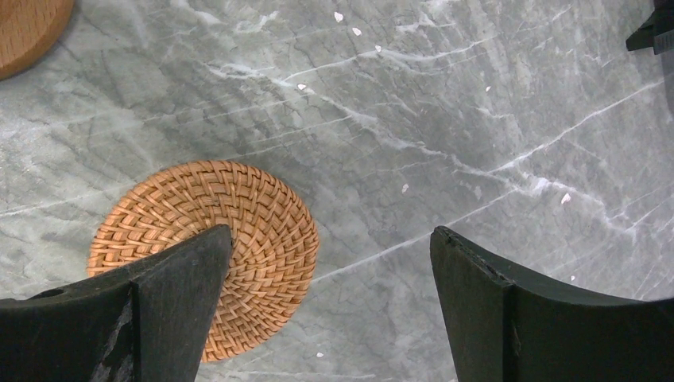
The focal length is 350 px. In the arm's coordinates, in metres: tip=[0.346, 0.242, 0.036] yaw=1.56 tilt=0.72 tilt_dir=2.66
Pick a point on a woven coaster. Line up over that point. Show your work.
Woven coaster: at (199, 195)
Where the gripper would land: (313, 216)
Error right in the image ≈ -0.051 m
Error up in the image ≈ 0.017 m
Image right, in the arm's axes = (cos(yaw), sin(yaw)) = (cos(1.56), sin(1.56)) = (0.011, 1.000)
Image up, in the arm's axes = (-sin(yaw), cos(yaw)) = (-1.000, 0.011)
Move = error right * image right + error up * image up = -0.051 * (0.011, 1.000) + 0.017 * (-1.000, 0.011) = (-0.018, -0.051) m
Target = tip + move = (0.346, 0.242) + (-0.018, -0.051) = (0.328, 0.191) m
Distance to move = sqrt((-0.018)^2 + (-0.051)^2) = 0.054 m
Already lined up (within 0.02 m)? 0.054 >= 0.02, so no
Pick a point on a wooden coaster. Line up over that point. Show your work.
Wooden coaster: at (33, 19)
Where the gripper would land: (313, 216)
Error right in the image ≈ -0.096 m
Error up in the image ≈ 0.081 m
Image right, in the arm's axes = (cos(yaw), sin(yaw)) = (cos(1.56), sin(1.56)) = (0.011, 1.000)
Image up, in the arm's axes = (-sin(yaw), cos(yaw)) = (-1.000, 0.011)
Move = error right * image right + error up * image up = -0.096 * (0.011, 1.000) + 0.081 * (-1.000, 0.011) = (-0.082, -0.095) m
Target = tip + move = (0.346, 0.242) + (-0.082, -0.095) = (0.264, 0.147) m
Distance to move = sqrt((-0.082)^2 + (-0.095)^2) = 0.125 m
Already lined up (within 0.02 m)? 0.125 >= 0.02, so no
